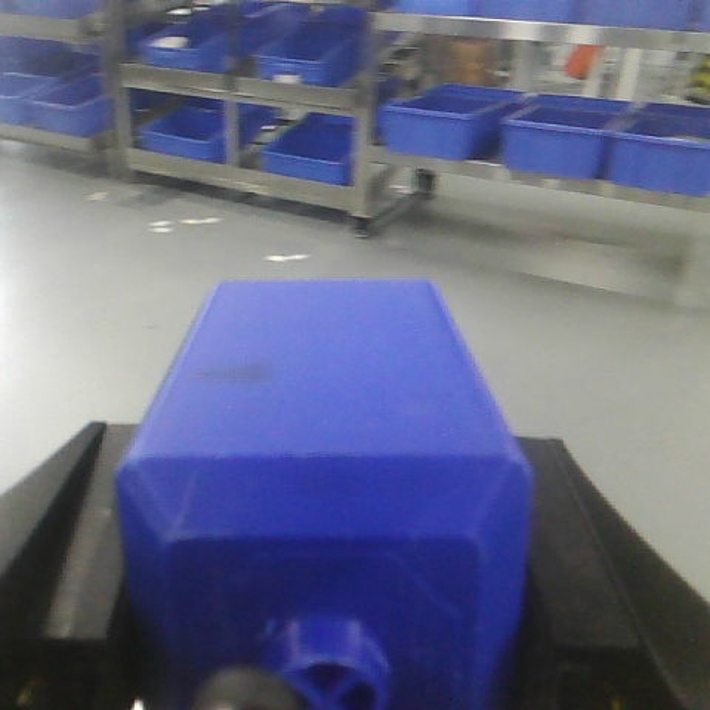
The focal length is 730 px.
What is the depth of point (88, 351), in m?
2.263
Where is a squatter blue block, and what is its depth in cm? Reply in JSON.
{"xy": [320, 370], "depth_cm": 9.9}
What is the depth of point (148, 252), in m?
2.917
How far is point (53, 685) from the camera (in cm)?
7.8
